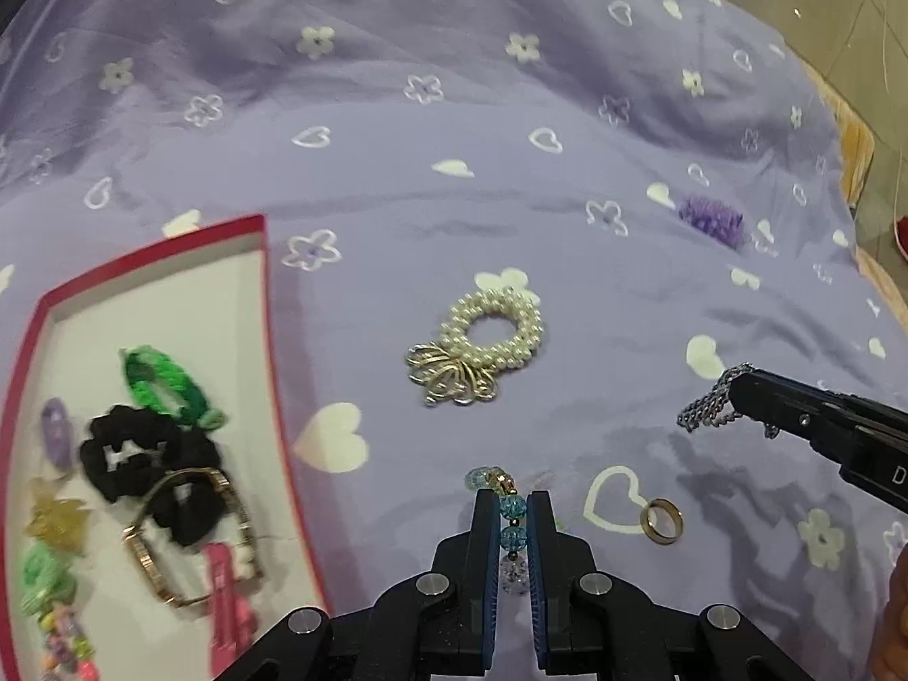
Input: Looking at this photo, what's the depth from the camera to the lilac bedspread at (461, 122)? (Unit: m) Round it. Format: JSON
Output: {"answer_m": 0.36}
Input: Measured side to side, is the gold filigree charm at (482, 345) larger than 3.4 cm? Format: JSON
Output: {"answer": true}
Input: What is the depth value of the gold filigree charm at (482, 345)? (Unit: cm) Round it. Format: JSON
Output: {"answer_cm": 23}
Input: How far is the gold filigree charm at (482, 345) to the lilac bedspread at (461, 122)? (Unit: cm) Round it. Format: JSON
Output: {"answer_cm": 29}
